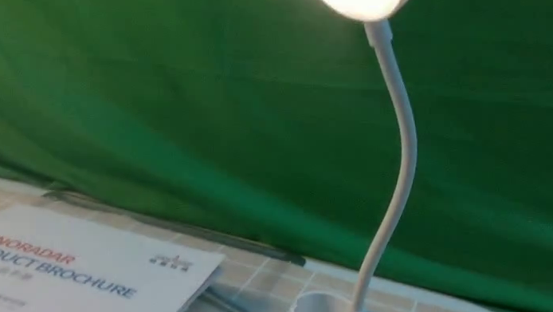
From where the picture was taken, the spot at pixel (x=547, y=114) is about 61 centimeters away.
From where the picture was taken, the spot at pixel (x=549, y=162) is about 62 centimeters away.
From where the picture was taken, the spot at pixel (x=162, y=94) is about 72 centimeters away.
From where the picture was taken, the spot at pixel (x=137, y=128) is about 74 centimeters away.
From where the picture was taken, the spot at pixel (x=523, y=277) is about 64 centimeters away.
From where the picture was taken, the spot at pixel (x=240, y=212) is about 72 centimeters away.
